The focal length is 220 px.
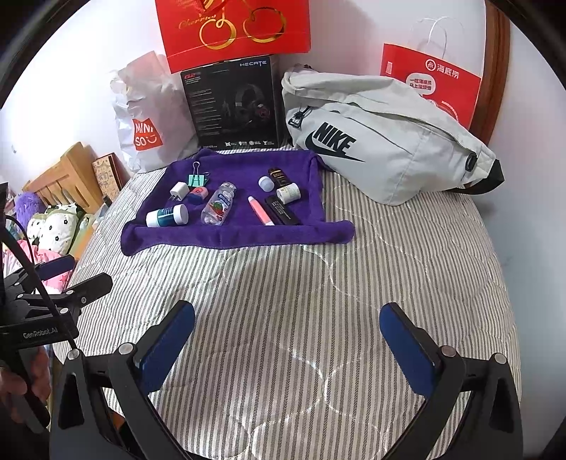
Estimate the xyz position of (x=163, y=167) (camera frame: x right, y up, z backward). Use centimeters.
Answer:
(-34.2, 20.1, -50.6)

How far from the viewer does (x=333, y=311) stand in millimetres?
259

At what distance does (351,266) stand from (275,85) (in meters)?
0.391

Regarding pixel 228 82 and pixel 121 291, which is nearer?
pixel 121 291

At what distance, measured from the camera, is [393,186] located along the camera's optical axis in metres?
0.322

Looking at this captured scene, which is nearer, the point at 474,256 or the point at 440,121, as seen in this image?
the point at 440,121

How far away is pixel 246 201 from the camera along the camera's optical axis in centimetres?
38.3

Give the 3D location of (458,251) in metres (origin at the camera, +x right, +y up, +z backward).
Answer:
(0.297, -0.019, -0.294)

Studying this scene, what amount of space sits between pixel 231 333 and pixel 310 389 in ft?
0.383

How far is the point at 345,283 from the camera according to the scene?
0.283 meters

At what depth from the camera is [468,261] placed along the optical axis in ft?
0.920

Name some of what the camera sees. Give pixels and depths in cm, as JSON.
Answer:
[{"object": "purple towel", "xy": [184, 241], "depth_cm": 32.5}, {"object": "pink tube", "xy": [260, 210], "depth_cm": 34.5}, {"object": "white-and-blue jar", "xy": [167, 216], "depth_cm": 33.3}, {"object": "teal binder clip", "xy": [196, 178], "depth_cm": 41.6}, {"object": "black stick", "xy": [283, 211], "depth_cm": 34.5}, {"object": "black headset box", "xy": [233, 105], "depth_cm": 41.3}]

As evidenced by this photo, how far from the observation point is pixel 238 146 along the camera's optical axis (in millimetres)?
503

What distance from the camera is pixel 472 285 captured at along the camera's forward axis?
0.255 m

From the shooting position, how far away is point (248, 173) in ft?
1.428

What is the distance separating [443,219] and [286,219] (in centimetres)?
29.9

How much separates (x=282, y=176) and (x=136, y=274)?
32.5 cm

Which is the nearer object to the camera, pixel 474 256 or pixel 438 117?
pixel 438 117
